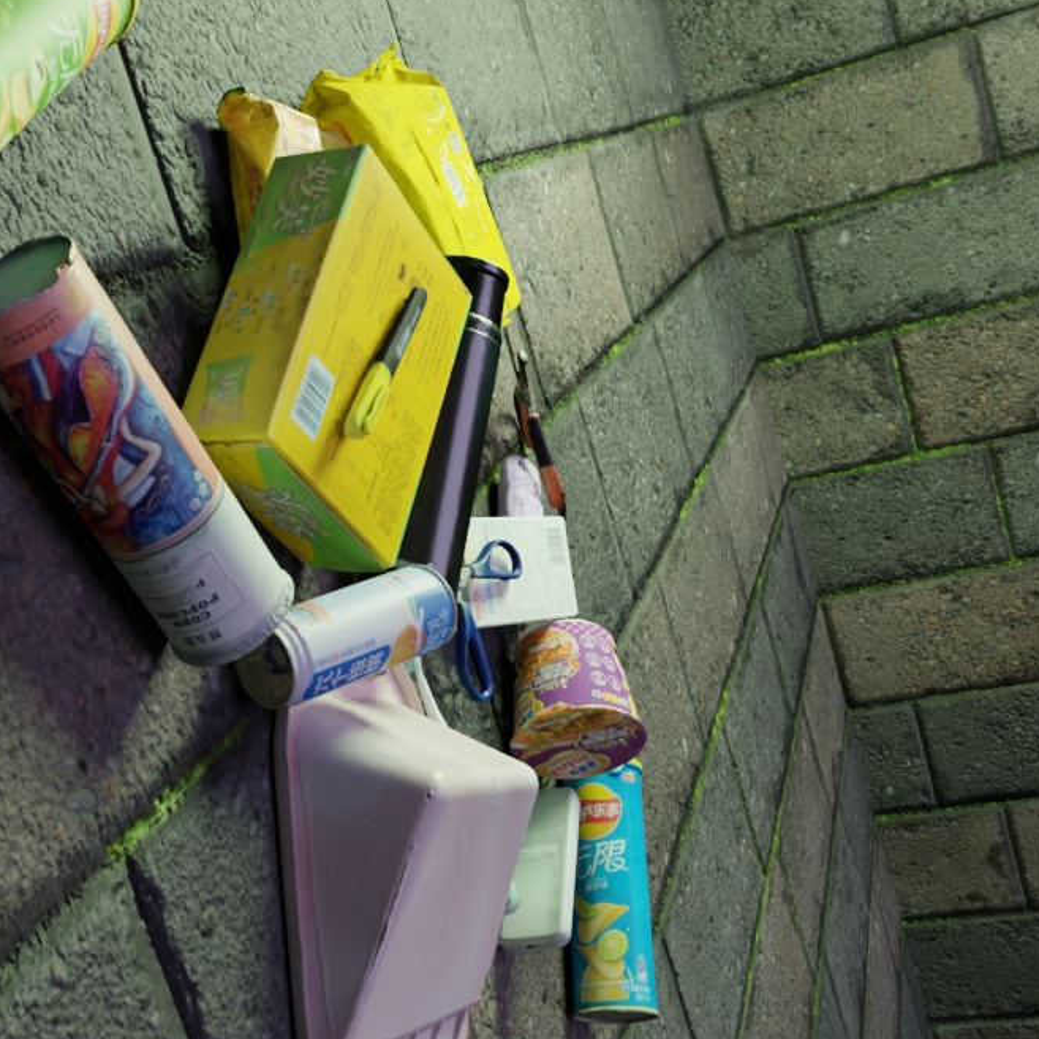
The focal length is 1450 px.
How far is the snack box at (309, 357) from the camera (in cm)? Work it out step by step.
Edge pixels: (382, 165), (274, 535)
Actual span ≈ 23.3 cm
Span in pixels = sqrt((382 - 274)^2 + (535 - 165)^2) = 385 px
Distance = focal length * actual span / span in pixels = 1450 * 23.3 / 385 = 87.8 cm
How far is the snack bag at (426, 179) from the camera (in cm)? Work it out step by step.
Edge pixels: (308, 87), (520, 301)
Actual span ≈ 22.7 cm
Span in pixels = sqrt((520 - 308)^2 + (301 - 87)^2) = 301 px
Distance = focal length * actual span / span in pixels = 1450 * 22.7 / 301 = 109.4 cm
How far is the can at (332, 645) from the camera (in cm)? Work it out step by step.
Edge pixels: (238, 675), (452, 592)
Actual span ≈ 13.3 cm
Span in pixels = sqrt((452 - 238)^2 + (675 - 592)^2) = 230 px
Distance = focal length * actual span / span in pixels = 1450 * 13.3 / 230 = 83.8 cm
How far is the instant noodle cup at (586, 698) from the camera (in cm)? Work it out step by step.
Edge pixels: (574, 618), (574, 779)
Actual span ≈ 13.2 cm
Span in pixels = 779 - 618 = 161 px
Distance = focal length * actual span / span in pixels = 1450 * 13.2 / 161 = 118.9 cm
